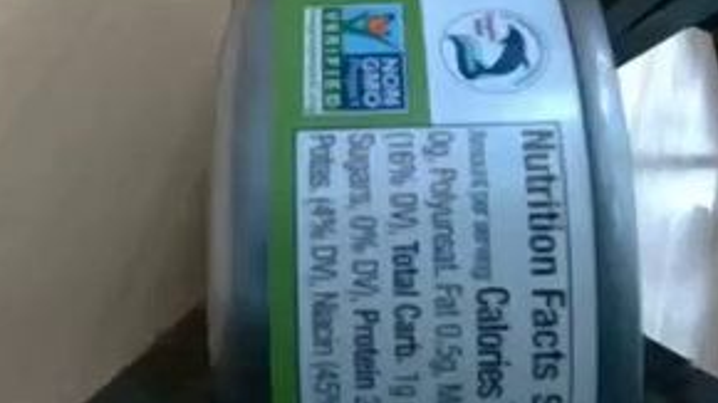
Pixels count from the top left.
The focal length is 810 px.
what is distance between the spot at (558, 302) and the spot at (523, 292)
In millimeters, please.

~3 mm

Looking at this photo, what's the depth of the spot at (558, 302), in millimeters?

~64 mm

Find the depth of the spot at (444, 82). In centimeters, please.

~6.9 cm

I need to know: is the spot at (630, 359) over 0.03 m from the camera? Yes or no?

yes

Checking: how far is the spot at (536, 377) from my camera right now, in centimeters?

~6.3 cm

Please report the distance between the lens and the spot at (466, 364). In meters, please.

~0.063 m

